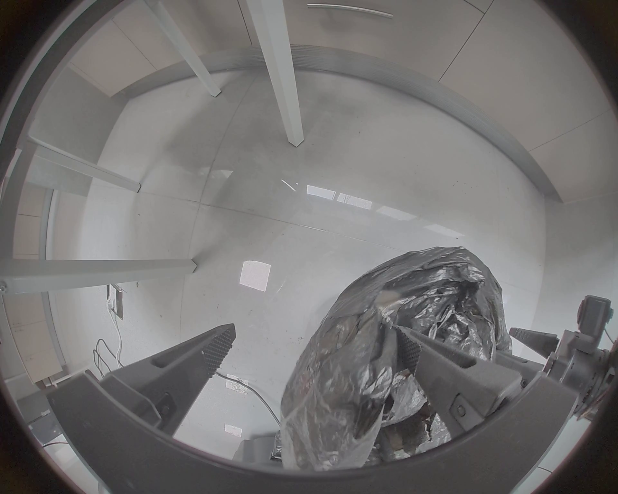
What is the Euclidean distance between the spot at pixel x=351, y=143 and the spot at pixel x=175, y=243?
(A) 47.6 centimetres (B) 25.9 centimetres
A
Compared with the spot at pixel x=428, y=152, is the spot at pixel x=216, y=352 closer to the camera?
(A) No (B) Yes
B
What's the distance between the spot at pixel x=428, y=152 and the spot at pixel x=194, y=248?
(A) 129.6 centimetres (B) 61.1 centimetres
B
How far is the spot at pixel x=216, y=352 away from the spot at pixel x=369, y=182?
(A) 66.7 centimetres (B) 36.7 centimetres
B
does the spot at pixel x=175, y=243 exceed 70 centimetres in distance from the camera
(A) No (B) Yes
A
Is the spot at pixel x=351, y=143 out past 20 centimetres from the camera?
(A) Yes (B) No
A
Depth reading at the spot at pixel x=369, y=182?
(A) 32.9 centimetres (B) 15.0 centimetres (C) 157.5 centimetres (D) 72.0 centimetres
A
